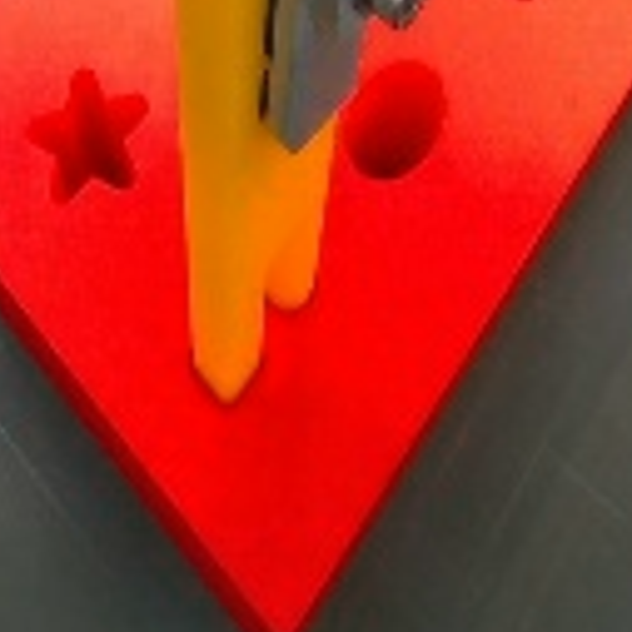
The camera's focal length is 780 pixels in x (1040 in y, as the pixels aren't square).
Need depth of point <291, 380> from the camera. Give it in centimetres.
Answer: 21.2 centimetres.
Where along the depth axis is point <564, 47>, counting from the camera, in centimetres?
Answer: 25.5 centimetres.
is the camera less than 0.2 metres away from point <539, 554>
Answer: No.
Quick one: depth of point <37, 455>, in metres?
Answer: 0.248 metres.
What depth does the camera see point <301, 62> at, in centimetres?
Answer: 12.0 centimetres.
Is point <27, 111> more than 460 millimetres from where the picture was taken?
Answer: No.
